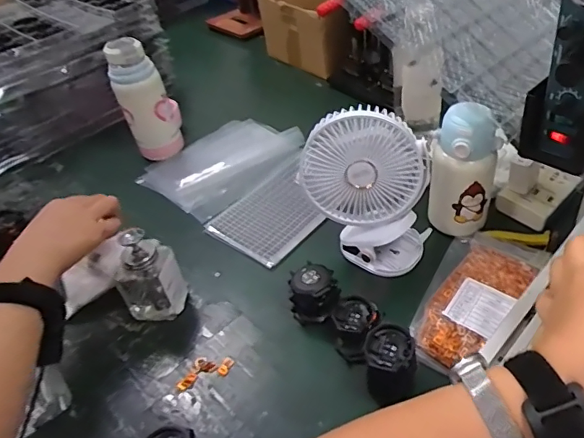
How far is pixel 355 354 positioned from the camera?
535 millimetres

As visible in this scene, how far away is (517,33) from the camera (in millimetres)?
641

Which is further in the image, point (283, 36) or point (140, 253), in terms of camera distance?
point (283, 36)

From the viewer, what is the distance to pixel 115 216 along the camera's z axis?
1.944 feet

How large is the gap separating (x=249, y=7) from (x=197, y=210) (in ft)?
2.584

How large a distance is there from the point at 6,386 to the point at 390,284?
39.8 centimetres

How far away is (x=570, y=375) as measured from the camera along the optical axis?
25.1cm

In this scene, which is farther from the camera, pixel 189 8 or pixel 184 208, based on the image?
pixel 189 8

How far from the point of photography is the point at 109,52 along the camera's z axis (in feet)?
2.533

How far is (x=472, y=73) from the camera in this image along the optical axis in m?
0.576

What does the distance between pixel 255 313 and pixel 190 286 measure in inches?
3.83

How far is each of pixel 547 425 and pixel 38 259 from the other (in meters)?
0.482

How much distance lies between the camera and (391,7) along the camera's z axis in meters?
0.614

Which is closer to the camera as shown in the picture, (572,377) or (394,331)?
(572,377)

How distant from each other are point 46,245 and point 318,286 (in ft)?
0.925

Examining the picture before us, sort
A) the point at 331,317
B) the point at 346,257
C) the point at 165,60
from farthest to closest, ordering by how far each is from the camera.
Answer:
1. the point at 165,60
2. the point at 346,257
3. the point at 331,317

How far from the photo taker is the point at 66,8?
40.62 inches

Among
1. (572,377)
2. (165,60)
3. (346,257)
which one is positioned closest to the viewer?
(572,377)

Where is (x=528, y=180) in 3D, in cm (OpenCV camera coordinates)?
(32.7, -5.2, 63.1)

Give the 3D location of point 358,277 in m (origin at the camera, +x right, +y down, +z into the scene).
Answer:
(0.089, 0.076, 0.634)

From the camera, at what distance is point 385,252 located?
2.095 ft

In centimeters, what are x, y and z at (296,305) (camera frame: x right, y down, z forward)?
(0.8, 10.0, 58.5)

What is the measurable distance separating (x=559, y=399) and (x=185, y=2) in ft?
4.896
